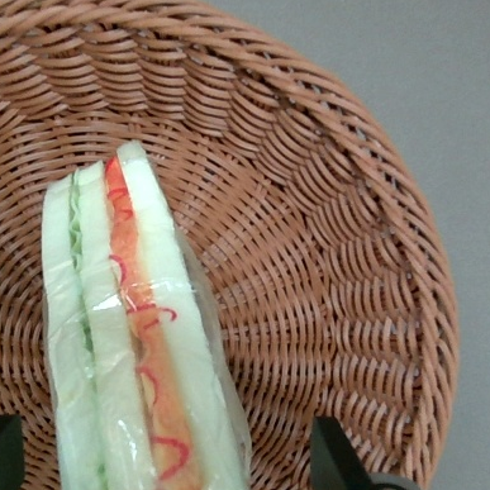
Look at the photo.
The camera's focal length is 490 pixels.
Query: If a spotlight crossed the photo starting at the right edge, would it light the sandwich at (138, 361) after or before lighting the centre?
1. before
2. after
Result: 2
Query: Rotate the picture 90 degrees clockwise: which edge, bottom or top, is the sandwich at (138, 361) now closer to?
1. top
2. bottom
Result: 1
